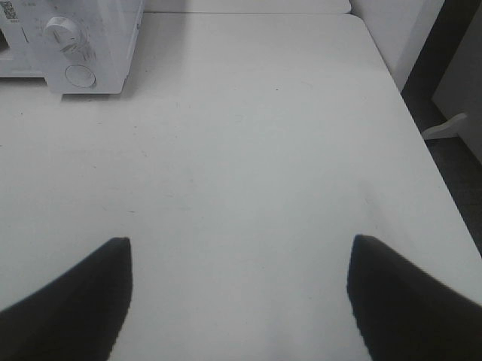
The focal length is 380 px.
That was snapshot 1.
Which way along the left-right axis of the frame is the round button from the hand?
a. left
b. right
a.

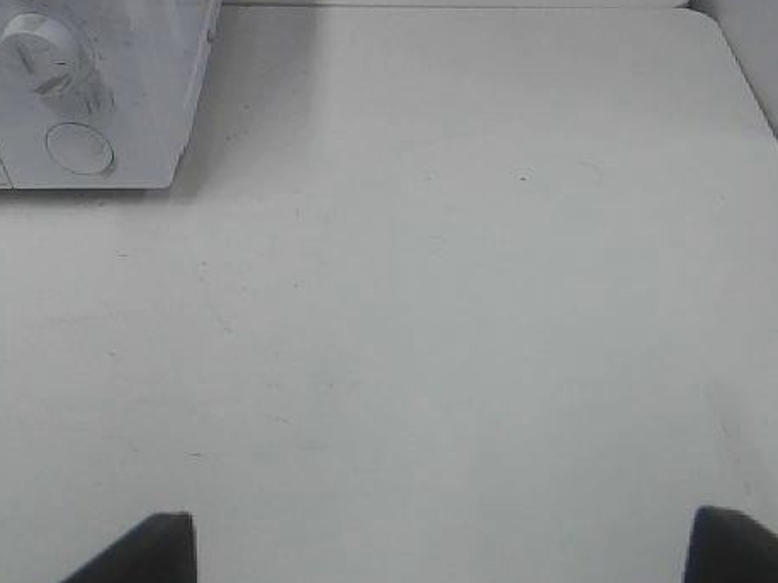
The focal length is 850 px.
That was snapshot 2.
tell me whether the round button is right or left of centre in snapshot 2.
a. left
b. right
a.

